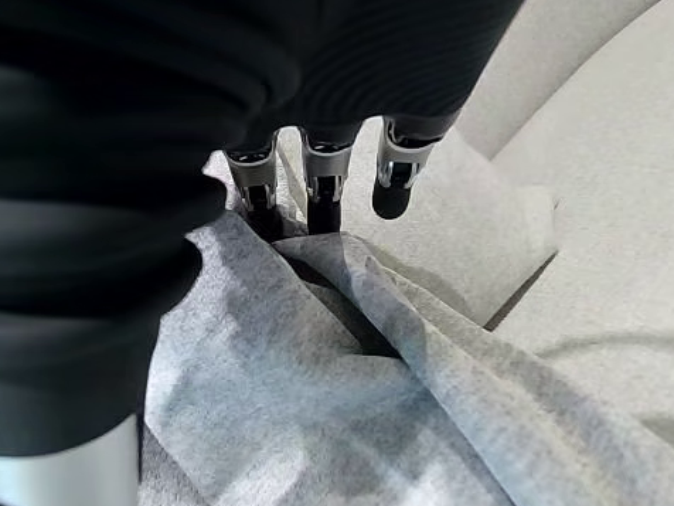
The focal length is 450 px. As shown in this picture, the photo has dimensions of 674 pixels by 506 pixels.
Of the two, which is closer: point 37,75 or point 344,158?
point 37,75

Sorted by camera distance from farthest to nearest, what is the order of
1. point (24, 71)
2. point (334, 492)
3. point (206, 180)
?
1. point (334, 492)
2. point (206, 180)
3. point (24, 71)

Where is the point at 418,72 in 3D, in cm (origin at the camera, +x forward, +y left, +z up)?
(7.5, -1.3, 2.9)

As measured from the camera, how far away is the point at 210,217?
0.061m

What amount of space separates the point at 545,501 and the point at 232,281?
8.4 cm

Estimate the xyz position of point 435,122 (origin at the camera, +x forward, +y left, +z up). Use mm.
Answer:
(93, -19, 26)

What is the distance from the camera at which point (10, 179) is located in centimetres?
4.1

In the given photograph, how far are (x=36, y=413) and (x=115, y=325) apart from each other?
0.014m

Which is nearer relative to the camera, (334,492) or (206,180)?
(206,180)

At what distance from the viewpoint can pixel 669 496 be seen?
104 millimetres

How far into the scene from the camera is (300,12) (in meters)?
0.055

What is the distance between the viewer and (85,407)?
5.1 centimetres

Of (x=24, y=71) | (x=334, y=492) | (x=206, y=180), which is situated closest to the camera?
(x=24, y=71)

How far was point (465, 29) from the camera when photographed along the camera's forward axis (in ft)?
0.214

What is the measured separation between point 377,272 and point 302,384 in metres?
0.038

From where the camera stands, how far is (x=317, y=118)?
8.7 centimetres

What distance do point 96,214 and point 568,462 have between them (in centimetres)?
10.6

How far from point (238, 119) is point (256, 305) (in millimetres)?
60

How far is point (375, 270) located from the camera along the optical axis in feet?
0.422

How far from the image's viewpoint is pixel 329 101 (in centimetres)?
8.2

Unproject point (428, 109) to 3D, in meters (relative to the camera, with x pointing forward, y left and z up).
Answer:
(0.087, -0.017, 0.027)

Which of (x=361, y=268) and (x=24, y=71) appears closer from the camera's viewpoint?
(x=24, y=71)

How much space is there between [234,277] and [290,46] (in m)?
0.067
